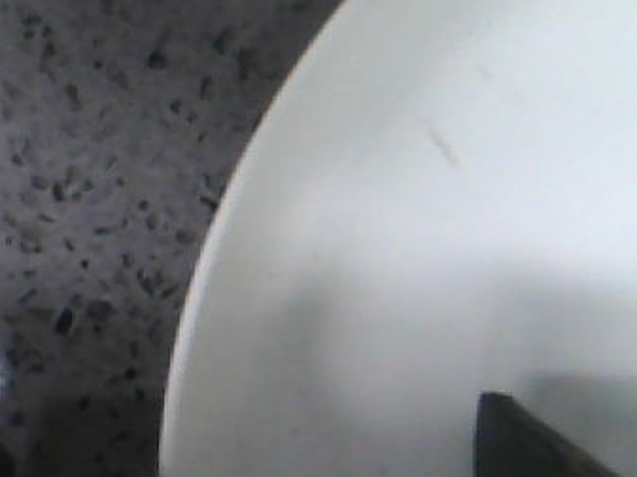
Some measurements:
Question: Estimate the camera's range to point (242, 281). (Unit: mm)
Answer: 113 mm

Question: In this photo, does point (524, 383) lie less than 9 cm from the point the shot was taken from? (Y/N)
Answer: N

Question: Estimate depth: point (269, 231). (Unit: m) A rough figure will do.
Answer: 0.11 m

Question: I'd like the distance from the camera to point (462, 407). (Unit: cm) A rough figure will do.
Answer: 13 cm

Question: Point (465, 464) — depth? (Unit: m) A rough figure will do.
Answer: 0.13 m

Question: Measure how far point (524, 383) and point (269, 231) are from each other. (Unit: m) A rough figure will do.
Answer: 0.04 m

